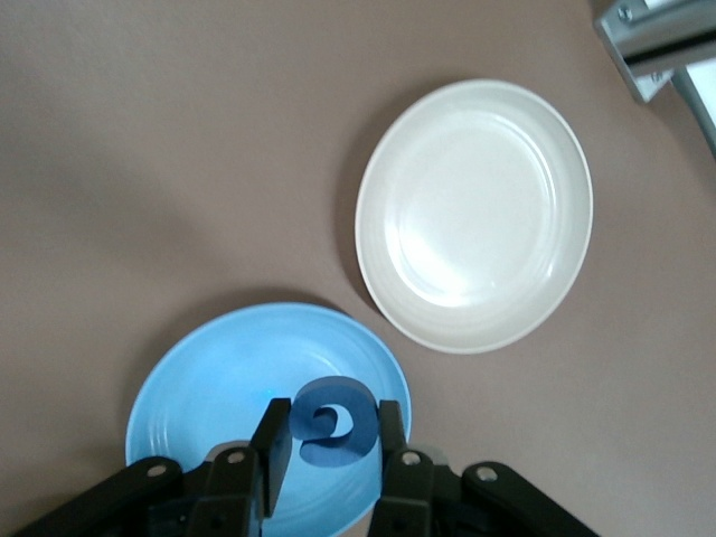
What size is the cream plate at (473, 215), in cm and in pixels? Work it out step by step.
True size ≈ 20.0 cm
Opposite edges: (474, 81), (474, 351)
Size in pixels = 351 - 81 = 270 px
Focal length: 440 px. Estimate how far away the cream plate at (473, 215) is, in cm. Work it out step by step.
Depth = focal length · true size / size in pixels = 440 · 20.0 / 270 = 32.6 cm
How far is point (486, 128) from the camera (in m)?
0.324
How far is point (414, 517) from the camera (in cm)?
8.9
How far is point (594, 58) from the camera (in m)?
0.347
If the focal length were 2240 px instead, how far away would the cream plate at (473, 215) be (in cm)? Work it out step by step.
Depth = focal length · true size / size in pixels = 2240 · 20.0 / 270 = 165.9 cm
